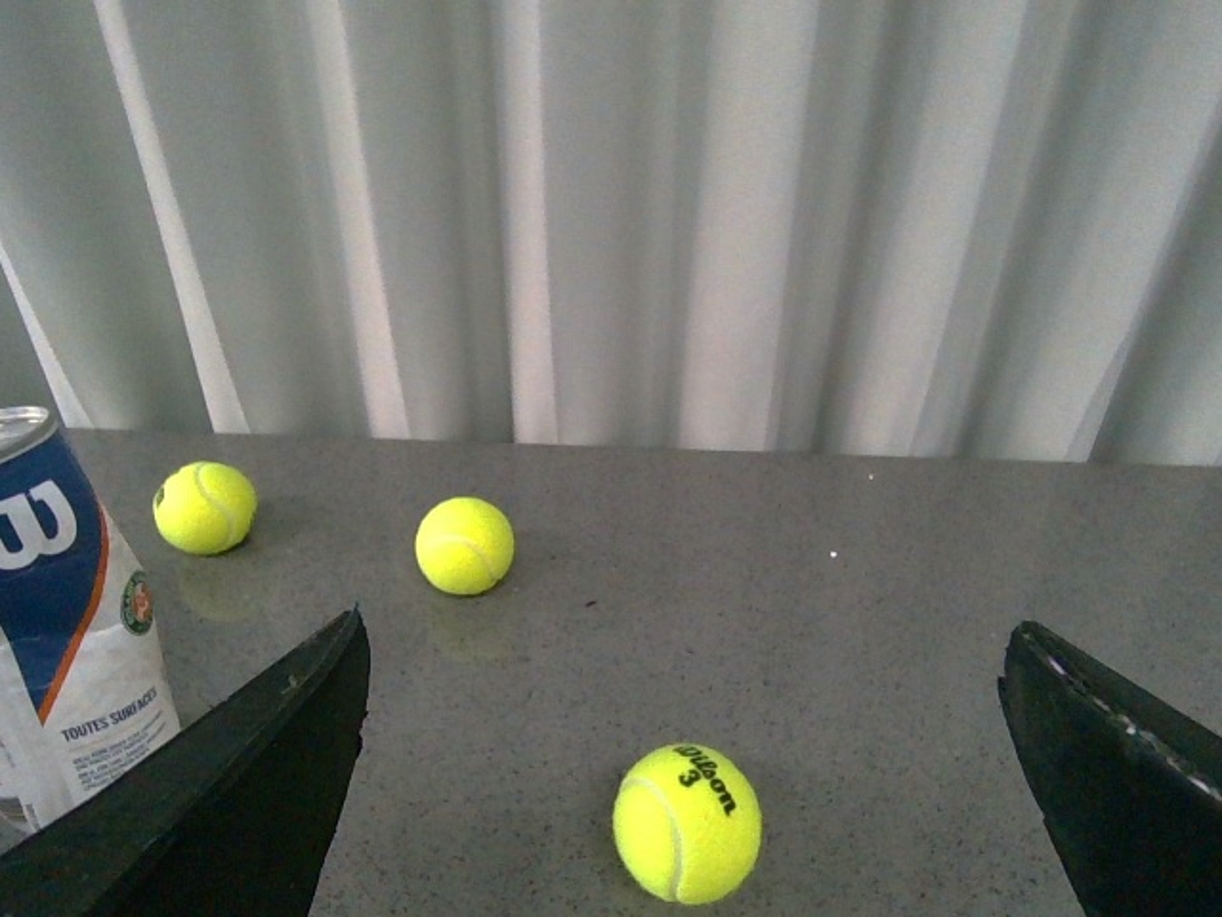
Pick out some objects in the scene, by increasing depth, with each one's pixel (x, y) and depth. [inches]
- tennis ball can: [84, 690]; 11.1 in
- yellow tennis ball: [688, 822]; 12.3 in
- yellow tennis ball: [464, 545]; 19.7 in
- yellow tennis ball: [207, 509]; 21.0 in

